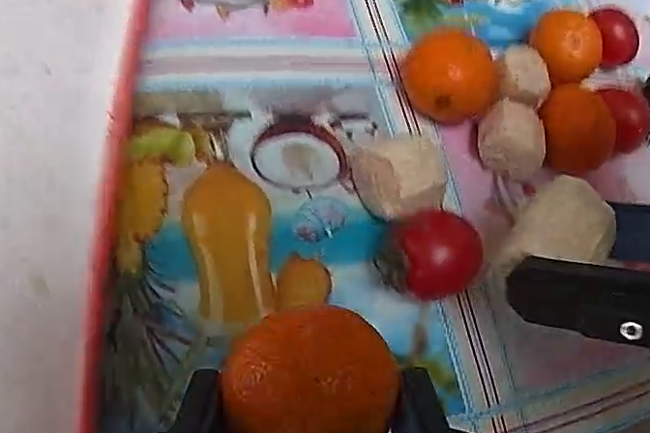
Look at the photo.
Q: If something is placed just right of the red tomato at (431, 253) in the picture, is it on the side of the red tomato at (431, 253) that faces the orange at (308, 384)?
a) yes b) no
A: b
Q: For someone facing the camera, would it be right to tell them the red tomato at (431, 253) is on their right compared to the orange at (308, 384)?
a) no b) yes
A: a
